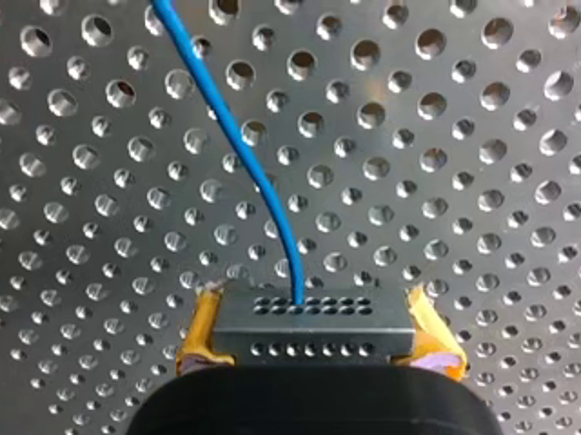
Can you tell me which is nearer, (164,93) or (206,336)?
(206,336)

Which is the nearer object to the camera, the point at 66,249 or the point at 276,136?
the point at 276,136

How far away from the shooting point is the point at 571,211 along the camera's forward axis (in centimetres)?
20.5

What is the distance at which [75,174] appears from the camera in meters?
0.20

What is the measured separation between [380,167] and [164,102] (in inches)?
3.09

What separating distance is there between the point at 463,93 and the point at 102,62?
11.6cm

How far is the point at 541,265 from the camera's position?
8.56 inches

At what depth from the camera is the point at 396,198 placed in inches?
7.93

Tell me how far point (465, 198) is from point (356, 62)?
0.07m

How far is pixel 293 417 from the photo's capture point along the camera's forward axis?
0.07 m

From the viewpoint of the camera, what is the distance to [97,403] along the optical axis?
276 millimetres

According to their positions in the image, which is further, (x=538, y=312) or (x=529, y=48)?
(x=538, y=312)

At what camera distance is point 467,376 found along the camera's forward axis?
25.5 centimetres

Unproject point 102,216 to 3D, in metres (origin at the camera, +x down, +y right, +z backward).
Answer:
(0.000, -0.071, -0.209)

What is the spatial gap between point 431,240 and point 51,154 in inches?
5.63

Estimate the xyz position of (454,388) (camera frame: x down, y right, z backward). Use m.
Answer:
(0.025, 0.024, -0.080)

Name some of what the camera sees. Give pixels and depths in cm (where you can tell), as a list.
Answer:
- dark grey block connector [315, 330]: 11.0 cm
- thin blue cable [251, 154]

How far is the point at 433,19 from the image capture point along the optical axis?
6.55 inches
